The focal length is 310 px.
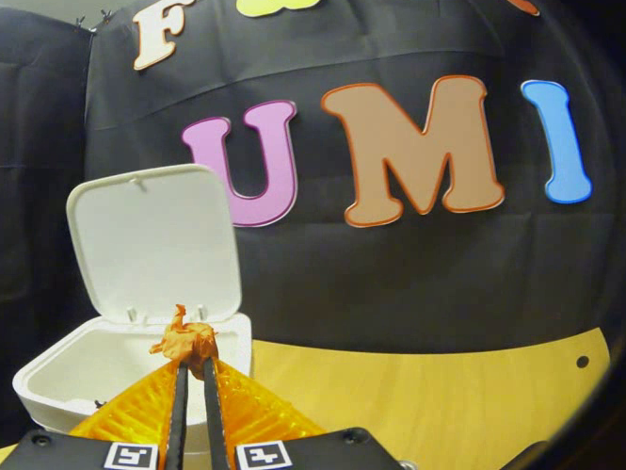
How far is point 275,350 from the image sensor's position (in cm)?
70.2

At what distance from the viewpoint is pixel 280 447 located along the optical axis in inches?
2.66

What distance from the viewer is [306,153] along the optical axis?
65.8 centimetres

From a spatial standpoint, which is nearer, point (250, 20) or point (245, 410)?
point (245, 410)

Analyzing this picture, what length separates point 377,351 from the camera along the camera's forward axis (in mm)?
685

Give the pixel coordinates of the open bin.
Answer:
(124, 368)

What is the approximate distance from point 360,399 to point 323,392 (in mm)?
77

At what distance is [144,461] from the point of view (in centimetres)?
5.0

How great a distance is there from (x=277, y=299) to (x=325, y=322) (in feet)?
0.433

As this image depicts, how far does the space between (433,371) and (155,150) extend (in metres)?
0.963

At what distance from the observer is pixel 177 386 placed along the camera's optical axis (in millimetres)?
105

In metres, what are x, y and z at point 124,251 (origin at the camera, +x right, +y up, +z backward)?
(-0.229, -0.021, -0.330)

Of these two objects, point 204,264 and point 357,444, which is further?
point 204,264

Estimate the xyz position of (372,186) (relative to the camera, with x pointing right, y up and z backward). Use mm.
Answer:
(128, 112, -631)

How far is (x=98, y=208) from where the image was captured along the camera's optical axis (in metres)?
0.312

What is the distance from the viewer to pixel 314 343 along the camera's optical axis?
2.364 feet

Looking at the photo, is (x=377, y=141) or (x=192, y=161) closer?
(x=377, y=141)

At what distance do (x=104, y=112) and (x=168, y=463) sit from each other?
119.1 centimetres
